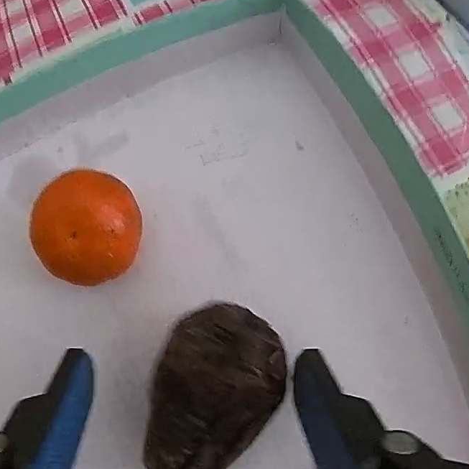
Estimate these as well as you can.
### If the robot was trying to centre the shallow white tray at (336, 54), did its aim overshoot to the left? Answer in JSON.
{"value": "yes"}

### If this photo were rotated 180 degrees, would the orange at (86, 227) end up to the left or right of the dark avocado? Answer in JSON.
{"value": "right"}

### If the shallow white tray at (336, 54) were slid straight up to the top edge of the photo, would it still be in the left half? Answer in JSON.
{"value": "no"}

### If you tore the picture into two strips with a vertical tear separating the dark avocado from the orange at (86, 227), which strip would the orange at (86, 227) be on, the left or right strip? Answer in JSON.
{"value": "left"}

